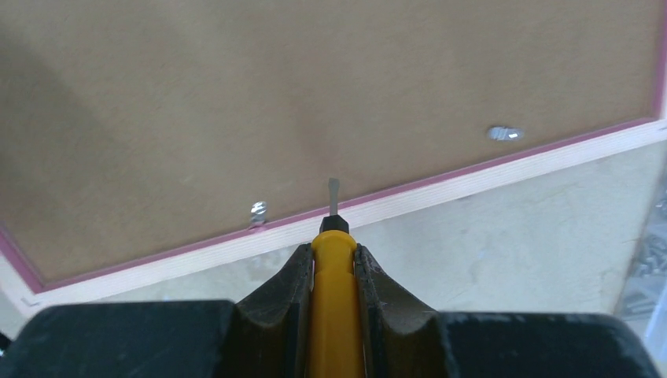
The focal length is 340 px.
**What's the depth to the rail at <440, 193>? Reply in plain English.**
It's 23.3 centimeters away.

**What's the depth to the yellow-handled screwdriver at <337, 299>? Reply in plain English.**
It's 10.7 centimeters away.

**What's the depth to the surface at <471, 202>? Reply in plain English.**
It's 24.1 centimeters away.

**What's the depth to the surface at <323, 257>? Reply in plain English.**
It's 12.5 centimeters away.

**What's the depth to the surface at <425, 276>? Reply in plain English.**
It's 26.2 centimeters away.

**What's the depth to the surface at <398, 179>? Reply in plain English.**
It's 22.5 centimeters away.

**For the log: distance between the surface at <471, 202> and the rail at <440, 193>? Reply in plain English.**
Roughly 2.7 centimeters.

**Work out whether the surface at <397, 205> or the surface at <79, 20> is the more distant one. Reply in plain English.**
I think the surface at <397, 205>.

